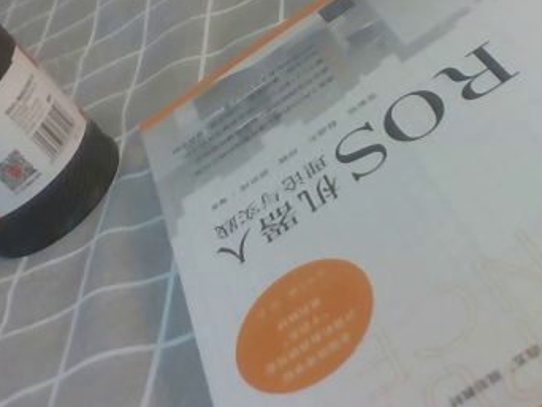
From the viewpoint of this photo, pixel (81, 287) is 44.1cm away.
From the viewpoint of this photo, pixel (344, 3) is 42.7cm away.
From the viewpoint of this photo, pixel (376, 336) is 28.7cm away.
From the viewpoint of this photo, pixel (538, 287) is 26.5cm away.
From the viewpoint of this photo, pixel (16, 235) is 47.0cm away.
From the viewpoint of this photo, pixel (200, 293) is 34.7cm away.
